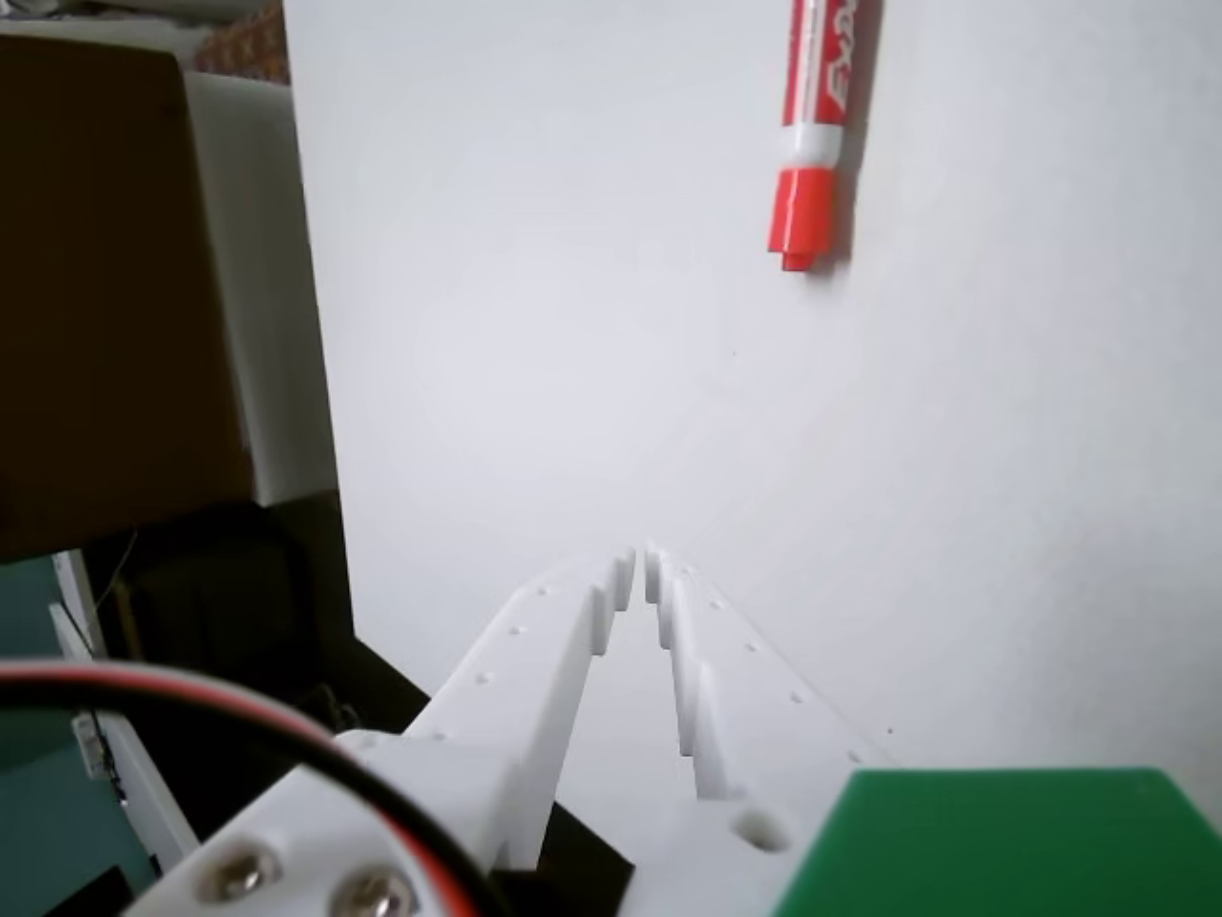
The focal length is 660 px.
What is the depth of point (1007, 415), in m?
0.179
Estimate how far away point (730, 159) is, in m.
0.217
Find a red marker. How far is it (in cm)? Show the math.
Location: (821, 37)
Edges: (784, 131), (840, 137)
Apparent size = sqrt((840 - 784)**2 + (137 - 131)**2) = 56 px
Real size ~ 1.5 cm
Distance = focal length * real size / apparent size = 660 * 1.5 / 56 = 17.7 cm
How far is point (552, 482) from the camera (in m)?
0.323
